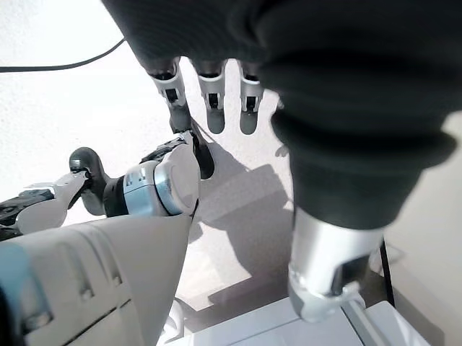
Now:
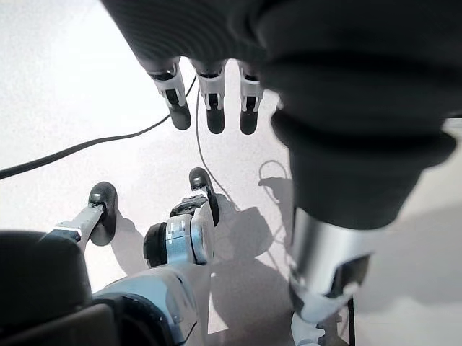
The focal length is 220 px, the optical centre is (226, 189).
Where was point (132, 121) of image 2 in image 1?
[94, 71]
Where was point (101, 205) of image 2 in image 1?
[83, 172]
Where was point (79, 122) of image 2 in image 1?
[40, 86]
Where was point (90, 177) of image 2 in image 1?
[71, 147]
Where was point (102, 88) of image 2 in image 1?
[52, 39]
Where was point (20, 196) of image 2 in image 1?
[12, 181]
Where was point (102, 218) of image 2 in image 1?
[87, 185]
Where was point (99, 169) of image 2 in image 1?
[77, 136]
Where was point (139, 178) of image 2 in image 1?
[121, 138]
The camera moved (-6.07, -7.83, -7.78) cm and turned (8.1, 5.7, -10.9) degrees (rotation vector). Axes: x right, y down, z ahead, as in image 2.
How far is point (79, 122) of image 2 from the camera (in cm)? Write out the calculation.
Match in image 1: (40, 86)
Lens distortion: too large to triangulate
Estimated depth ≈ 64.2 cm
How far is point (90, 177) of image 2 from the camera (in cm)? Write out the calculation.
Match in image 1: (71, 147)
Lens distortion: small
Without the rotation = (71, 147) rotated by (-8.1, -5.7, 10.9) degrees = (49, 145)
Parallax in x = 49 - 90 = -41 px
Pixels from centre = 49 - 226 = -177 px
Depth = (focal length · move right - pixels from centre · move ahead) / parallax = (220 · (-6.07) - (-177) · (-7.78)) / (-41) = (-1335.4 - 1377.06) / (-41) = -2712.46 / (-41) = 66.2 cm
